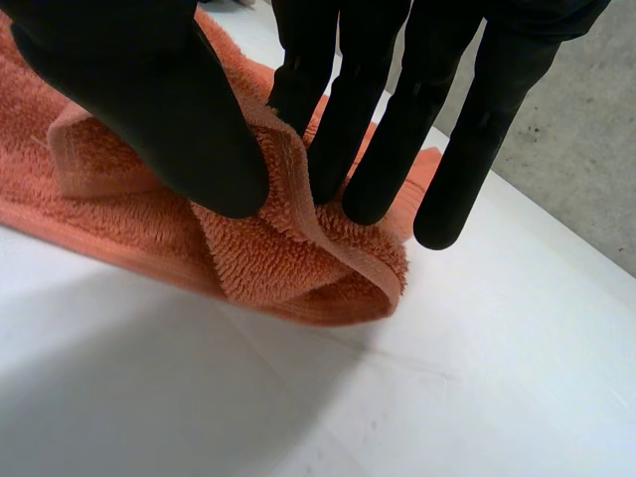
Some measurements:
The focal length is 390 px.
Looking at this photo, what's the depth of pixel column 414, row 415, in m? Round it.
roughly 0.17 m
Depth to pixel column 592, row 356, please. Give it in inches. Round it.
roughly 10 in
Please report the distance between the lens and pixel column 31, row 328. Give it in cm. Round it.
roughly 13 cm
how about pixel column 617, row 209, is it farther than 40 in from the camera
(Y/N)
N
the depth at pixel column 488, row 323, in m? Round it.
roughly 0.24 m
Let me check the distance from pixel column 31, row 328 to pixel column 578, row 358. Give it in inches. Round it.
roughly 12 in
